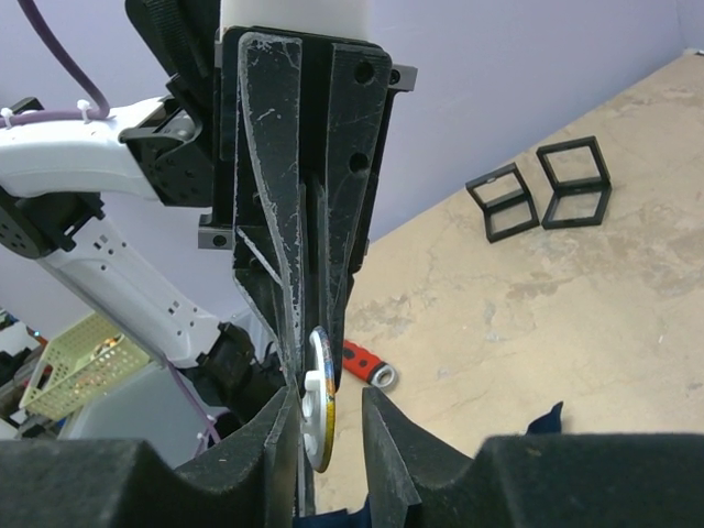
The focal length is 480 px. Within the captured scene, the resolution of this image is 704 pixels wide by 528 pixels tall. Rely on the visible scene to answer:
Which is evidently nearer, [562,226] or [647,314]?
[647,314]

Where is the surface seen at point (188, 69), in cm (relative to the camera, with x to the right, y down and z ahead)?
(-8.8, -10.4, 25.5)

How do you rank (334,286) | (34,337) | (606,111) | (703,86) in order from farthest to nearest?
1. (34,337)
2. (606,111)
3. (703,86)
4. (334,286)

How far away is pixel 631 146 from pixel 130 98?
70.4 centimetres

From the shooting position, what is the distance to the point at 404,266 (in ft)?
2.397

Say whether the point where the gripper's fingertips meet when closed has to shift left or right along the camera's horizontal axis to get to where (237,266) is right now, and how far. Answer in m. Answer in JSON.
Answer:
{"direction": "left", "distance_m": 0.045}

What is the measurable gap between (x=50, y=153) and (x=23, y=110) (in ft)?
0.361

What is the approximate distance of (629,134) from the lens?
0.660 meters

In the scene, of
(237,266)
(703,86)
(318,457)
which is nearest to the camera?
(318,457)

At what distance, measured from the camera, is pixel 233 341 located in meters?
0.593

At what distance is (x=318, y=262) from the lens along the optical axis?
166 mm

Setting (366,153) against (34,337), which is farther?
(34,337)

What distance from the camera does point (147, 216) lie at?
0.806 m

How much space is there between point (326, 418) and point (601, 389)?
383mm

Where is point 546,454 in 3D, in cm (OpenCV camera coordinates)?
(1.4, 1.4, 3.4)

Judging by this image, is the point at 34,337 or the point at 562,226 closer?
the point at 562,226

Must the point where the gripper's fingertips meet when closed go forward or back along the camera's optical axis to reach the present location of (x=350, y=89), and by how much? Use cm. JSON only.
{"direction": "forward", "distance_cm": 2.7}

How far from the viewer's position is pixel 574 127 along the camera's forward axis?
0.745 metres

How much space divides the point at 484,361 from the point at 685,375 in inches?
7.15

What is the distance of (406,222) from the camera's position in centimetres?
82.0

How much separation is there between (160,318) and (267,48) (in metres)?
0.425

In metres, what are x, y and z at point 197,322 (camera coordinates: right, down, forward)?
(-0.183, 0.070, 0.559)

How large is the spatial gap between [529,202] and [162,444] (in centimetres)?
65.5

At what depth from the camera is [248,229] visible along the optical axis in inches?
7.83

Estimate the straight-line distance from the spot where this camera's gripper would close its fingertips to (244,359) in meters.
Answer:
0.480

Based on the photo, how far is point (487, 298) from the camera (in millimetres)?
587

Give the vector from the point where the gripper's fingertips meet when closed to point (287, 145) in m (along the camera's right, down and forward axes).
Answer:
(-0.017, -0.080, 0.024)
